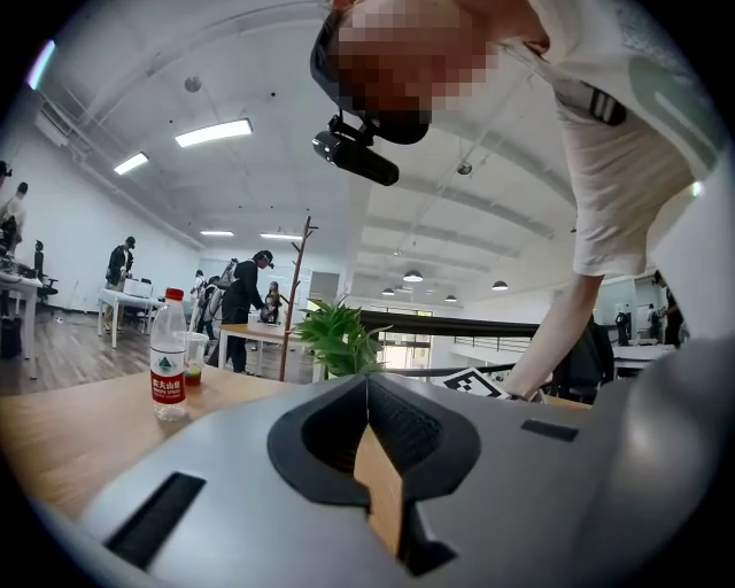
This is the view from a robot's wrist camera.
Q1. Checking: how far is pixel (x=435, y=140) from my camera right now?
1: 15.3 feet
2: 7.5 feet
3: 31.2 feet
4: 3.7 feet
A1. 2

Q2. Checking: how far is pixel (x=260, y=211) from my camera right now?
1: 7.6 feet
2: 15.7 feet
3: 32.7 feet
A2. 2

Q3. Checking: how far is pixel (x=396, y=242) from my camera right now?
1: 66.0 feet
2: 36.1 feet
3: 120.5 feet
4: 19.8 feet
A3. 4

